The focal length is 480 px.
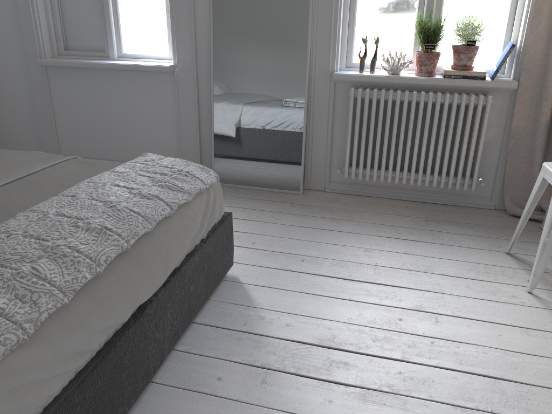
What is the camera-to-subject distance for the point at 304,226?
9.33 feet

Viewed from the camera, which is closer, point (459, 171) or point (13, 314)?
point (13, 314)

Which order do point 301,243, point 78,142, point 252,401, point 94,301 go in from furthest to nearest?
point 78,142 > point 301,243 > point 252,401 > point 94,301

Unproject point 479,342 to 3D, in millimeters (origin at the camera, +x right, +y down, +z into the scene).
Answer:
(795, 534, 1867)

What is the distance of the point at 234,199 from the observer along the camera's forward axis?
3229 mm

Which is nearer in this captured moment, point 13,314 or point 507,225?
point 13,314

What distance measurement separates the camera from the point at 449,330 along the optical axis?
1.93 m

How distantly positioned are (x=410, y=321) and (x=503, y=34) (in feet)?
6.34

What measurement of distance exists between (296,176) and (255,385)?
1.87 meters

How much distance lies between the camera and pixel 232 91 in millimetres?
3248

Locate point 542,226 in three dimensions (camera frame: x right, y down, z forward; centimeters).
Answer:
(158, 12, 284)

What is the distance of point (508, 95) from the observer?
2.89 metres

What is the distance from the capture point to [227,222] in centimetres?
218

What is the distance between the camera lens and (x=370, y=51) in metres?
3.12

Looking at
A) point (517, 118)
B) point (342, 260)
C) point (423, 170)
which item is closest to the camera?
point (342, 260)

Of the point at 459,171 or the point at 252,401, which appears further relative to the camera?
the point at 459,171

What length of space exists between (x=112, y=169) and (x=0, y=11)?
101 inches

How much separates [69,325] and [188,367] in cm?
66

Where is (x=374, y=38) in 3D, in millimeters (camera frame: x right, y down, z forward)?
(613, -1033, 2961)

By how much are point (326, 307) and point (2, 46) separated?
3285 mm

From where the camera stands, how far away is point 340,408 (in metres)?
1.55

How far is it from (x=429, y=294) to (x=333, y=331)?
21.4 inches

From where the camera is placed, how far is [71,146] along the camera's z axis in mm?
3856
